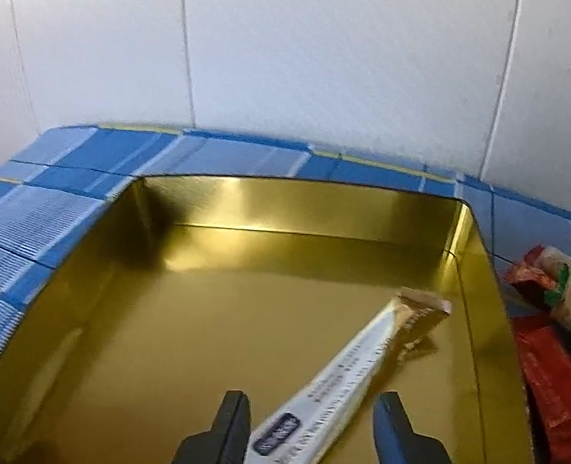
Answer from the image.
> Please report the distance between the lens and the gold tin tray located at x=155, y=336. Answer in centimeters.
25.1 centimetres
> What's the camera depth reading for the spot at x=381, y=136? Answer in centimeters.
46.2 centimetres
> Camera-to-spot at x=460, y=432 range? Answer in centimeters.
18.7 centimetres
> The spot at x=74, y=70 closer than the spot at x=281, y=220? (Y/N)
N
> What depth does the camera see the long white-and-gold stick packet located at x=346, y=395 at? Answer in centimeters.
20.0 centimetres
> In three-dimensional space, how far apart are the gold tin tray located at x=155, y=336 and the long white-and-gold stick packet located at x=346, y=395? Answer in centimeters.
13.1 centimetres
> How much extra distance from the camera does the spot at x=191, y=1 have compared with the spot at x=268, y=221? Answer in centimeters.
11.1 centimetres
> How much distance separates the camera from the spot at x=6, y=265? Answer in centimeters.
31.9 centimetres
